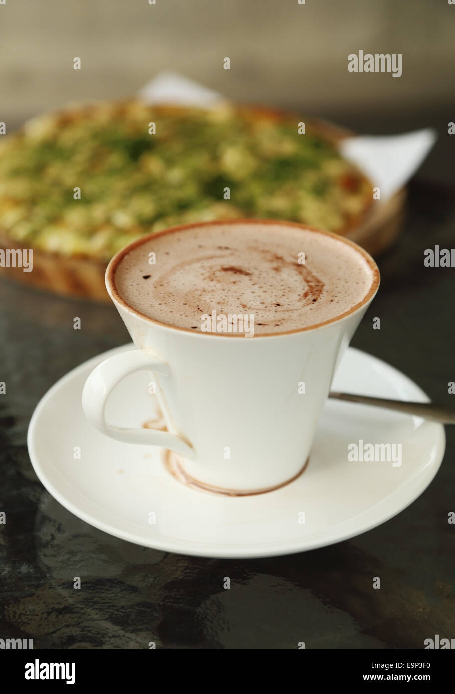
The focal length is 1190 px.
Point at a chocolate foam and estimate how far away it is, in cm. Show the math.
Position in the image: (245, 275)
Edge pixels: (115, 275), (371, 277)
Span in the image = sqrt((371 - 115)^2 + (277 - 275)^2) = 256 px
Real span: about 9.2 cm
Distance = focal length * real span / span in the image = 1190 * 9.2 / 256 = 42.8 cm
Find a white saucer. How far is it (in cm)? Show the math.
Position in the image: (233, 521)
Edge pixels: (39, 473), (437, 466)
Span in the image = sqrt((437 - 39)^2 + (473 - 466)^2) = 398 px
Real span: about 14.0 cm
Distance = focal length * real span / span in the image = 1190 * 14.0 / 398 = 41.9 cm
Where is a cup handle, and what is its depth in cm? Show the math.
Position in the image: (106, 389)
Edge pixels: (100, 364), (190, 458)
Span in the image = sqrt((190 - 100)^2 + (458 - 364)^2) = 130 px
Real span: about 4.3 cm
Distance = focal length * real span / span in the image = 1190 * 4.3 / 130 = 39.4 cm
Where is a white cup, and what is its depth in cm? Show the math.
Position in the image: (228, 391)
Edge pixels: (83, 397), (330, 384)
Span in the image = sqrt((330 - 83)^2 + (397 - 384)^2) = 247 px
Real span: about 8.4 cm
Distance = focal length * real span / span in the image = 1190 * 8.4 / 247 = 40.5 cm
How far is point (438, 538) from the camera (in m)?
0.429
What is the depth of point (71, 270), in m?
0.604
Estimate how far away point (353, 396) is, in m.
0.454
